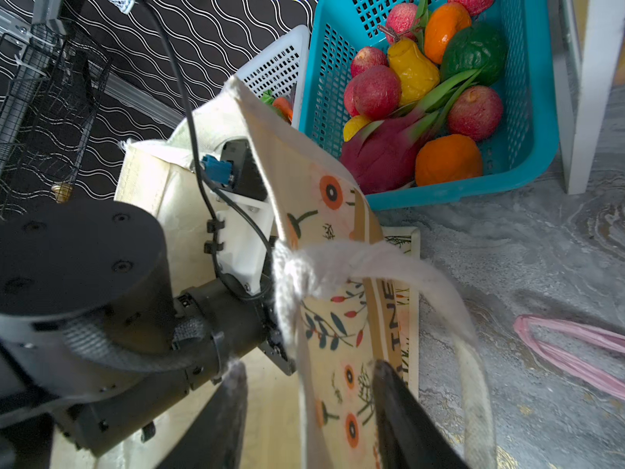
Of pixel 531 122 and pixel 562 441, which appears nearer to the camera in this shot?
pixel 531 122

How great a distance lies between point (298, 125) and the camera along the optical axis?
373 mm

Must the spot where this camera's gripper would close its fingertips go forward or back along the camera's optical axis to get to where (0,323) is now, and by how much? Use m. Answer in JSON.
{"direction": "back", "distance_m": 0.018}

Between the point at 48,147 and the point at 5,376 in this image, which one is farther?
the point at 48,147

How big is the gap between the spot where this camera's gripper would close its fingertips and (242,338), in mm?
93

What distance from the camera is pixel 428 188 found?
9.15 inches

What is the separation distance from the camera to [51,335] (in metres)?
0.083

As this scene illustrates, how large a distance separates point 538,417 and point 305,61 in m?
0.479

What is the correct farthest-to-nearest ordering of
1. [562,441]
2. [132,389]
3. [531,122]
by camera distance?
[562,441] > [531,122] > [132,389]

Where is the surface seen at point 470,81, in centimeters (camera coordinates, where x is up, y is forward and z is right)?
(15.3, 27.8, 16.9)

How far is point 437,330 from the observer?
29.7 cm

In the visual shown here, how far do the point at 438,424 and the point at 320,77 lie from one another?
1.444 ft

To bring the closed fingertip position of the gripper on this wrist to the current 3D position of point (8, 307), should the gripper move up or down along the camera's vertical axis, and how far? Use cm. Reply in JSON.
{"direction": "up", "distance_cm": 2.8}

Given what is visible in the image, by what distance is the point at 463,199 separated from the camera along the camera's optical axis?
310 millimetres

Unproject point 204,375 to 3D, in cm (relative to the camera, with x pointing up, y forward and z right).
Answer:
(-8.1, 16.2, -6.6)

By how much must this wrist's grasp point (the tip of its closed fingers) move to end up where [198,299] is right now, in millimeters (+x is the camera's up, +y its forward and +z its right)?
(8, 76, -73)

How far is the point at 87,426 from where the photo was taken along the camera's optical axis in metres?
0.124

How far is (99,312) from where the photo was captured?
86mm

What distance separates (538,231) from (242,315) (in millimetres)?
288

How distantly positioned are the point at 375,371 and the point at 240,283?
122mm

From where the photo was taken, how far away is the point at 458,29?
30.7 cm

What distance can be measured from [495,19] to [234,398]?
457 millimetres

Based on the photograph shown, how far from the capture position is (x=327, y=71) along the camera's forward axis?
399 millimetres

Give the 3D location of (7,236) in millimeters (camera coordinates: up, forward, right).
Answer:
(-1, 90, -107)

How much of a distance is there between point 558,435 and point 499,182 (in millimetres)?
207

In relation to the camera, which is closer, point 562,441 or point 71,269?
point 71,269

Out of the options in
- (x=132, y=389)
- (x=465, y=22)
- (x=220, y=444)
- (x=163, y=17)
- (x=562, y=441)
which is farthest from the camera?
(x=163, y=17)
